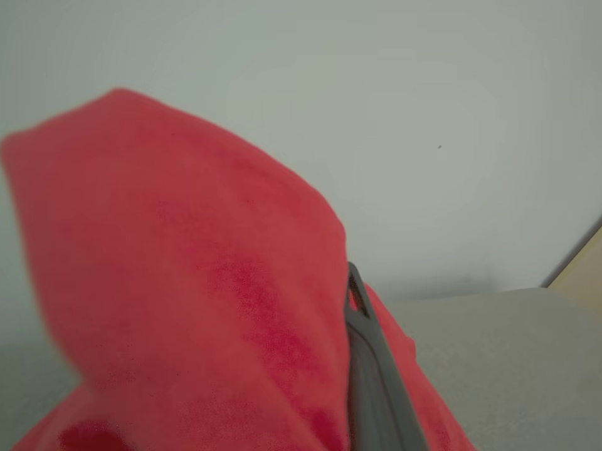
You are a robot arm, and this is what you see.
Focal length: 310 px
> Relative to the camera, is the spot at pixel x=281, y=120 nearer than the spot at pixel x=374, y=238? True or false?
True.
> The spot at pixel x=52, y=52 or the spot at pixel x=530, y=56, which one's closer?
spot at pixel x=52, y=52
> Which of these two is further from the camera: the spot at pixel x=172, y=91, the spot at pixel x=562, y=52?
spot at pixel x=562, y=52
> how far away is the spot at pixel x=410, y=238 from the camera in this shot
Measure in inches. Just the number.
17.1
> What's the as-the-crow-flies distance from the spot at pixel x=52, y=52 to the spot at pixel x=374, y=238 (inches)? Just the number.
14.0
